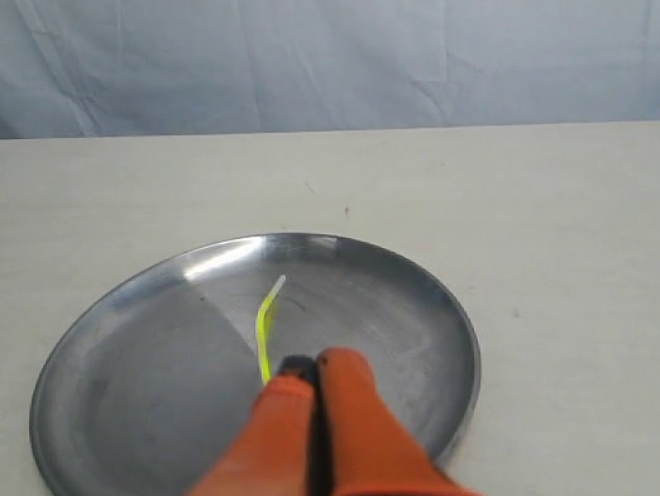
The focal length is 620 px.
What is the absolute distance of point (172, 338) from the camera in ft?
1.344

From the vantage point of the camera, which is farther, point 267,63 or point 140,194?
point 267,63

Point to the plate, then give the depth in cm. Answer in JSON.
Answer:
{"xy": [138, 400], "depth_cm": 36.7}

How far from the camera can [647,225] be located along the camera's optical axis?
18.94 inches

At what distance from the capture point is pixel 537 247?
1.540ft

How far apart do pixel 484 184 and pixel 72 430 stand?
0.385 m

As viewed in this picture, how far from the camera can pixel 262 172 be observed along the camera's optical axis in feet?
2.020

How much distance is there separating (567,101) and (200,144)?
1.469 ft

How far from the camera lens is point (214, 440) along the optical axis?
339 mm

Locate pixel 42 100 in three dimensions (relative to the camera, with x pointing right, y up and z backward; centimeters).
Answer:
(-41.8, 21.4, -89.6)

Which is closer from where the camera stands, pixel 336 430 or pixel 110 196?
pixel 336 430

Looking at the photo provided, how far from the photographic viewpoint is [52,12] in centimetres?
82.1

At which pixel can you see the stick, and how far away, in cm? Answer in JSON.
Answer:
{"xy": [264, 329], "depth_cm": 41.1}

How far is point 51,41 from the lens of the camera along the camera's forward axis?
2.769 feet

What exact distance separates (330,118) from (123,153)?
0.284m

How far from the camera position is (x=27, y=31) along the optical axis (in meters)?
0.841

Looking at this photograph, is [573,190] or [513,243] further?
[573,190]

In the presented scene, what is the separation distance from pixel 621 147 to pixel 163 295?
1.444 ft

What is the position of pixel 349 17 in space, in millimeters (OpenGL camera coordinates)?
(24, 282, -760)
